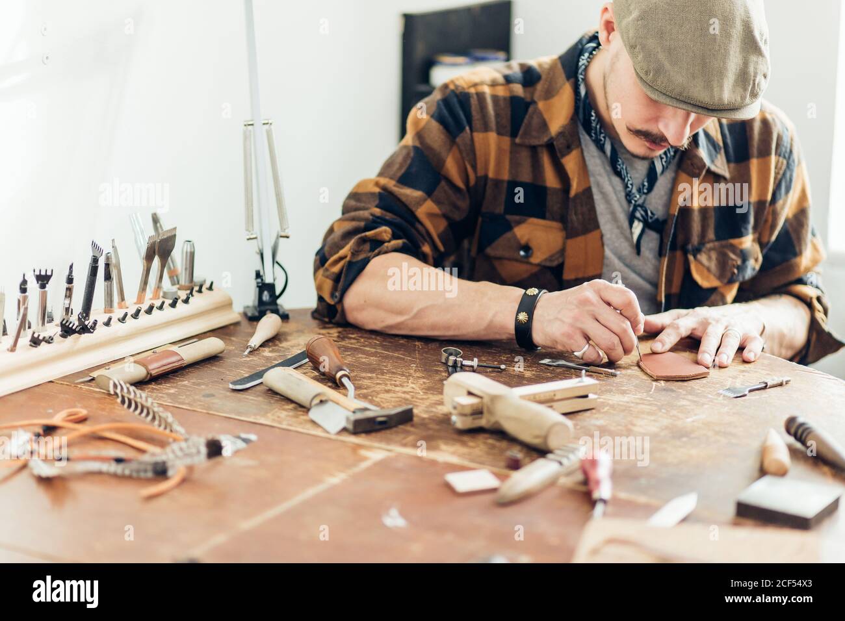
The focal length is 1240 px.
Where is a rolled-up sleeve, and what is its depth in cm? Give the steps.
Position in the image: (405, 201)
Edge pixels: (315, 316), (469, 104)
Span in pixels = √((469 - 315)² + (316 - 104)²) = 262 px
Actual span ≈ 38.4 cm
Depth = focal length · actual span / span in pixels = 1240 · 38.4 / 262 = 181.7 cm
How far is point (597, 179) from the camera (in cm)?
189.9
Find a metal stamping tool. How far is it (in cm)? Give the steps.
Position in the image: (90, 283)
Edge pixels: (83, 323), (96, 242)
Span in pixels = √((96 - 83)² + (323 - 242)²) = 82 px
Actual span ≈ 10.0 cm
Depth = focal length · actual span / span in pixels = 1240 · 10.0 / 82 = 151.2 cm
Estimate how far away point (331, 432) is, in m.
1.32
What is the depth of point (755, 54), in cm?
158.6
